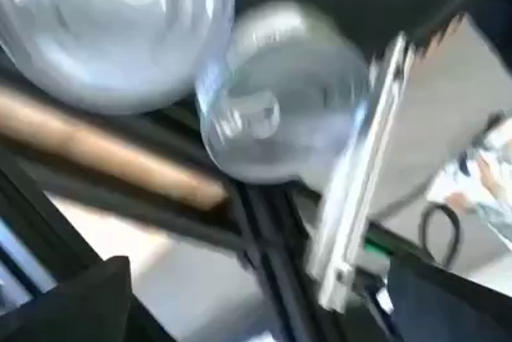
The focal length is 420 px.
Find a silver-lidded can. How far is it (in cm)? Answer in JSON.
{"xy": [281, 88], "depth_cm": 19.4}
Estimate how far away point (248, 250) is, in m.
0.237
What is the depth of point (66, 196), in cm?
23.2
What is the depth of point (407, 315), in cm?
9.6
